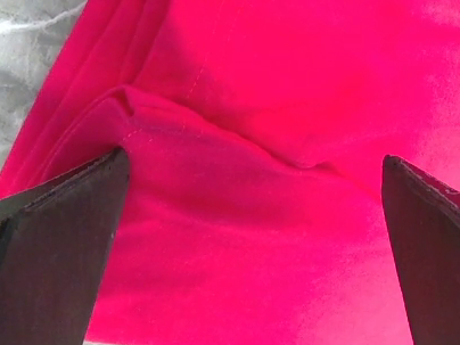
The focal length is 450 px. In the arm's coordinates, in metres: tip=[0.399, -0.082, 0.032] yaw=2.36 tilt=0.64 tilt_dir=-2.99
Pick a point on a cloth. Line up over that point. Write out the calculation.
Cloth: pixel (318, 5)
Spot straight below the gripper: (236, 144)
Gap right in the image ≈ 0.032 m
Gap up in the image ≈ 0.047 m
Image right, in the arm's axes = (cos(yaw), sin(yaw)) = (cos(2.36), sin(2.36)) = (-0.710, 0.704)
Image up, in the arm's axes = (-sin(yaw), cos(yaw)) = (-0.704, -0.710)
Move = gap right * image right + gap up * image up = 0.032 * (-0.710, 0.704) + 0.047 * (-0.704, -0.710) = (-0.056, -0.011) m
Goal = tip + move = (0.399, -0.082) + (-0.056, -0.011) = (0.343, -0.093) m
Length of the move = sqrt((-0.056)^2 + (-0.011)^2) = 0.057 m
Already lined up (within 0.02 m)? 0.057 >= 0.02, so no
